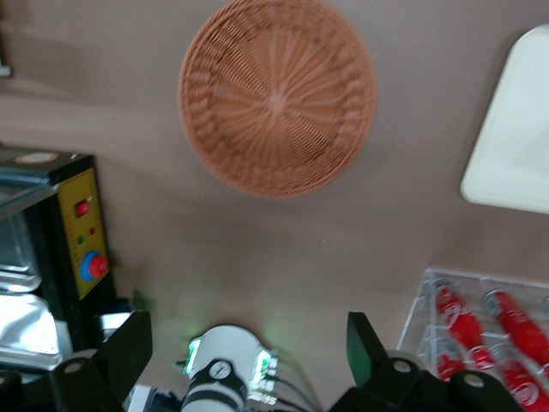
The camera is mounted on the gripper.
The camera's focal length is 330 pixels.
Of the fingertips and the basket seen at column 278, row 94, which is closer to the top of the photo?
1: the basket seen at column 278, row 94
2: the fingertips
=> 1
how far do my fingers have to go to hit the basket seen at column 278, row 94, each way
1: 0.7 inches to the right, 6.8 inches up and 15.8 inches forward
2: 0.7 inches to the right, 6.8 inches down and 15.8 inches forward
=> 1
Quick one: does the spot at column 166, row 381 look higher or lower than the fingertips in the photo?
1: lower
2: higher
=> 1
